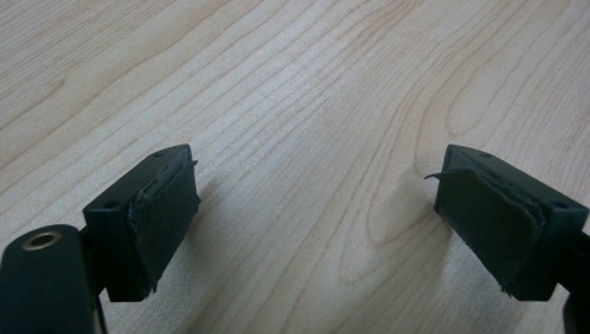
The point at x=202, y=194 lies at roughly 10.6cm from the camera.
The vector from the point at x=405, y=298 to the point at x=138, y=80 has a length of 12.9cm.
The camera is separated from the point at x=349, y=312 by 9.4cm.
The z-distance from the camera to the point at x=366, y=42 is 13.2cm.
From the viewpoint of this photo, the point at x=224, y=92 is 12.2cm away.
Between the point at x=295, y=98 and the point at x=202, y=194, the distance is 5.2cm.
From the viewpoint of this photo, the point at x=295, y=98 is 12.1cm away.
